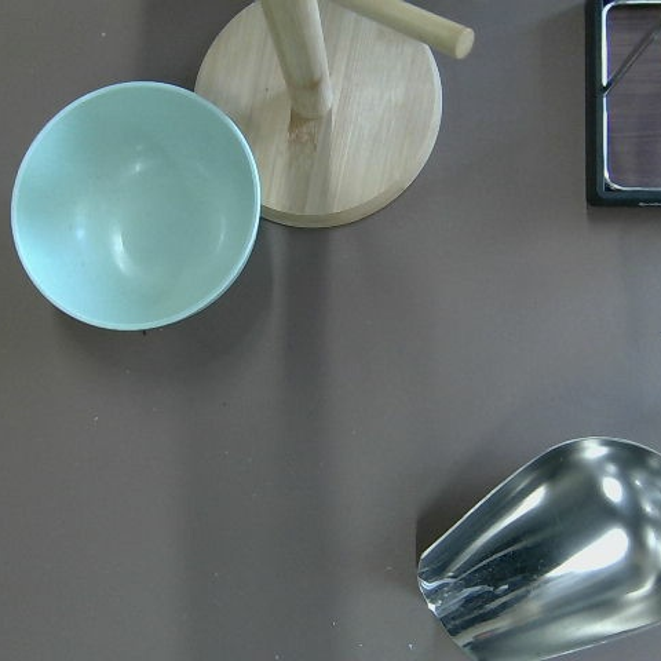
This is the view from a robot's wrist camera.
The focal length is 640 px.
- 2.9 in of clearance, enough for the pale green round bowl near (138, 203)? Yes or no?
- no
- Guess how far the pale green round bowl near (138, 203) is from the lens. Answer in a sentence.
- Seen from the camera, the pale green round bowl near (138, 203) lies at a depth of 38.1 cm.
